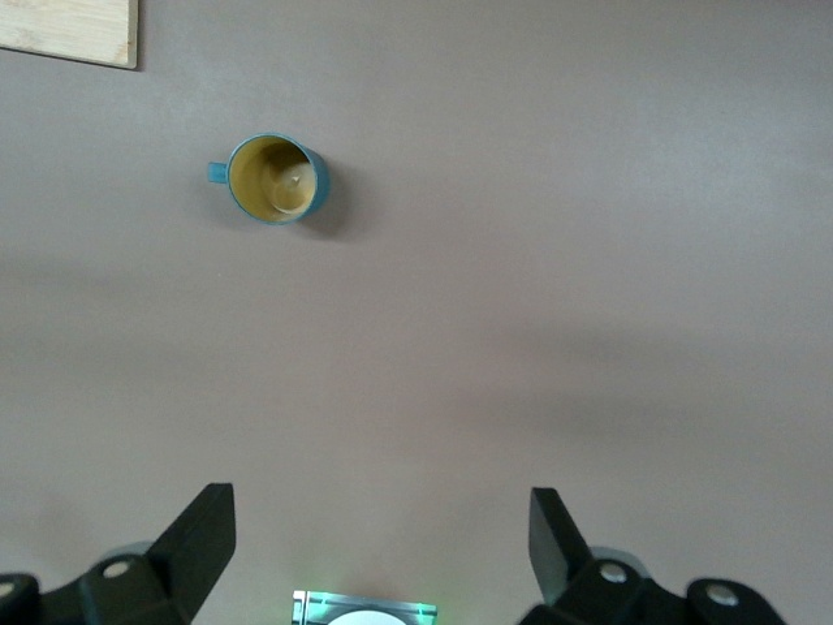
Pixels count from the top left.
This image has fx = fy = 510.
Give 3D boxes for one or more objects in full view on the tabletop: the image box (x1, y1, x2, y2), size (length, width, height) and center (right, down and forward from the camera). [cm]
blue mug: [208, 133, 331, 225]; [9.2, 8.3, 9.1]; [-13.5, -13.4, 50.6] cm

